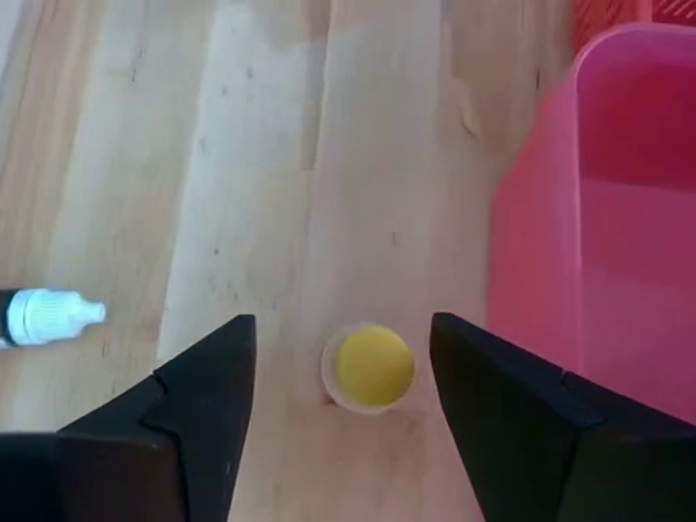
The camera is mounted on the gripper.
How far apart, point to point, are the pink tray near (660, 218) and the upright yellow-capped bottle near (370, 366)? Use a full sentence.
The vector from the pink tray near (660, 218) to the upright yellow-capped bottle near (370, 366) has a length of 5.5 in.
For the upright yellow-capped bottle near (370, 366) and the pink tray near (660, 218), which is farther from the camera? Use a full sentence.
For the upright yellow-capped bottle near (370, 366) versus the pink tray near (660, 218), the deeper object is the pink tray.
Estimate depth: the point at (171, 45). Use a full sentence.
The depth at the point at (171, 45) is 7.0 in.
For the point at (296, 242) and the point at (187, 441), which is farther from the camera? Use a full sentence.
Seen from the camera, of the point at (296, 242) and the point at (187, 441) the further one is the point at (296, 242).
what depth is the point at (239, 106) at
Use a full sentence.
Seen from the camera, the point at (239, 106) lies at a depth of 6.9 in.
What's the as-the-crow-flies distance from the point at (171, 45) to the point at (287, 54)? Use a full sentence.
Between the point at (171, 45) and the point at (287, 54), the distance is 1.8 in.
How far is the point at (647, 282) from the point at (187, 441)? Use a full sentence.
In the real scene, the point at (647, 282) and the point at (187, 441) are separated by 6.5 in, point to point.
